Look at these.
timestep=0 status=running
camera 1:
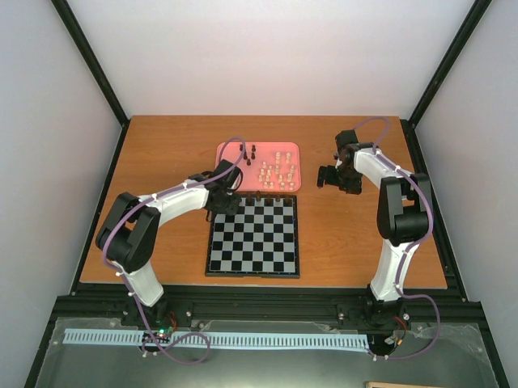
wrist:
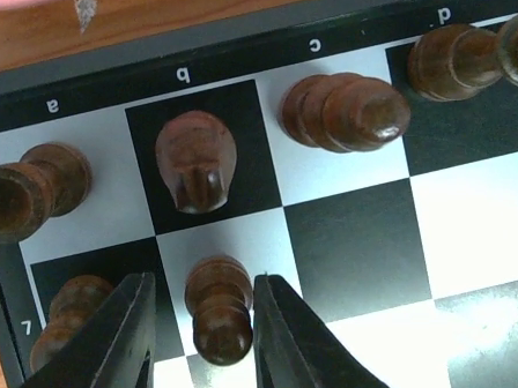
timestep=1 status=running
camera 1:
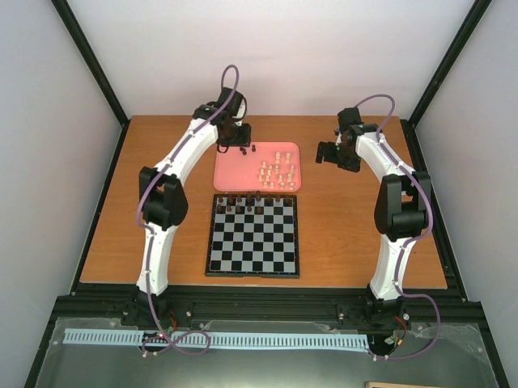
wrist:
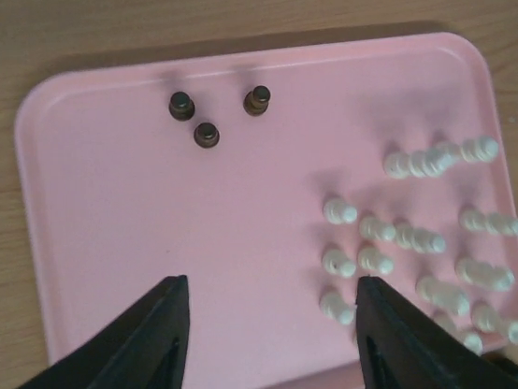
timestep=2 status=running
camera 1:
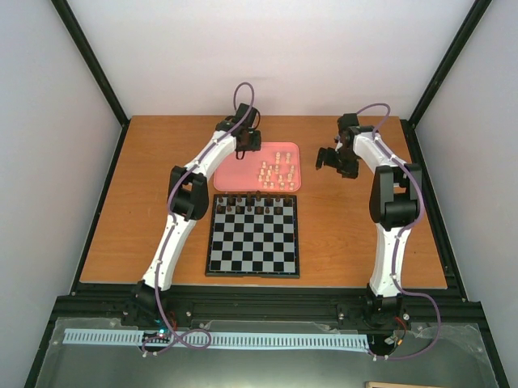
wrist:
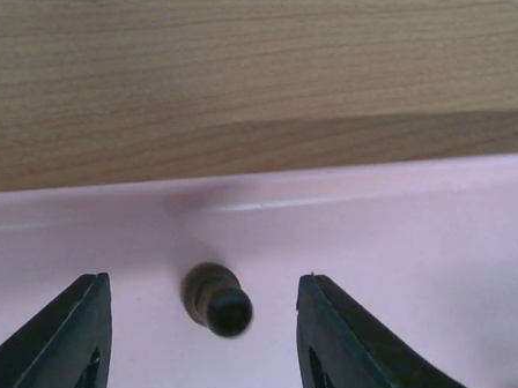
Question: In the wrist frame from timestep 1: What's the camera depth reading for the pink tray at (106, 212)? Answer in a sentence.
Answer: The camera's distance to the pink tray at (106, 212) comes out to 21.5 centimeters.

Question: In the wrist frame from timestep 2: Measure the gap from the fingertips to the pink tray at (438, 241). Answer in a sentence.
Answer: Measured from the fingertips, the pink tray at (438, 241) is 8.2 centimeters away.

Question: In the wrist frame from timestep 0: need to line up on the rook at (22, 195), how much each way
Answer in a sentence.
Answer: In the plane normal to the approach direction, the tool must move to align with the rook at (22, 195) by 3.1 centimeters left and 3.0 centimeters up.

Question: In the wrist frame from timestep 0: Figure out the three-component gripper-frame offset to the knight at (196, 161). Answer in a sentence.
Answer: The displacement from the fingertips to the knight at (196, 161) in the end-effector frame is 0.2 centimeters left, 3.8 centimeters up and 0.9 centimeters back.

